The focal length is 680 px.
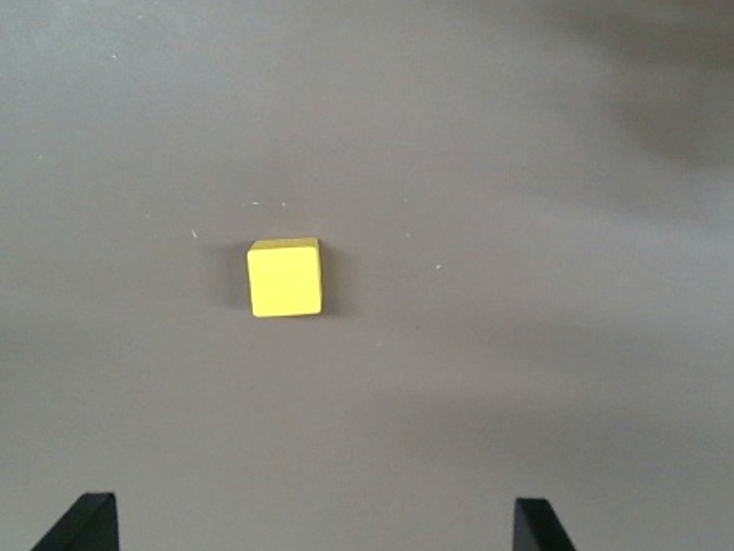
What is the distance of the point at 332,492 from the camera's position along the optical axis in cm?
57.4

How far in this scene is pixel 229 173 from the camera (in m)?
0.515

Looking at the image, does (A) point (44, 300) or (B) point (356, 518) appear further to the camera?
(B) point (356, 518)

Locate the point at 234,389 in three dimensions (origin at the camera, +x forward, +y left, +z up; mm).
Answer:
(552, 108, -93)

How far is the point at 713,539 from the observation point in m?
0.591

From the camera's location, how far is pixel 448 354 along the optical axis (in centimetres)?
55.0

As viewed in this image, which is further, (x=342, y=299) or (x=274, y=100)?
(x=342, y=299)

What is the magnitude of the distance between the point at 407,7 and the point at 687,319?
0.333 metres

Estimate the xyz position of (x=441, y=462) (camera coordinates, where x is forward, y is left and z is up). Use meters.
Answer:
(0.570, -0.063, -0.158)

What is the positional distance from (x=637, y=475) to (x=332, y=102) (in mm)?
402

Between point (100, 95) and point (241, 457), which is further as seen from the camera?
point (241, 457)

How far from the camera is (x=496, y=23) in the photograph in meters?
0.496

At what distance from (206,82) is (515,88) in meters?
0.231

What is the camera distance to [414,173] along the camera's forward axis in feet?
1.699

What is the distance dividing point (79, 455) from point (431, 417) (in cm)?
29.6

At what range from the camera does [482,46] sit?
499 mm

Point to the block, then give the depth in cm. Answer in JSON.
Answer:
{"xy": [286, 279], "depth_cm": 48.2}

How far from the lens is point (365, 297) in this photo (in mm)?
538
